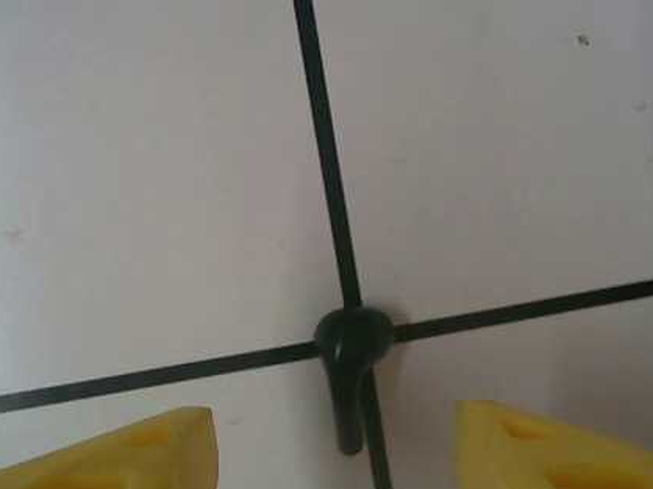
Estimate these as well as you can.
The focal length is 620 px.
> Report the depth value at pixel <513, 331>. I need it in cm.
13.7 cm.
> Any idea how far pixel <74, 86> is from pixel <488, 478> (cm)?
10.4 cm.
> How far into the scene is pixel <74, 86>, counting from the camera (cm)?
12.3 cm.
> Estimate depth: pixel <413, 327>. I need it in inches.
5.3 in.
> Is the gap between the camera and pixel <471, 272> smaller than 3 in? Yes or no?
No.
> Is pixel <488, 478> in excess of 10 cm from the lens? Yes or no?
No.
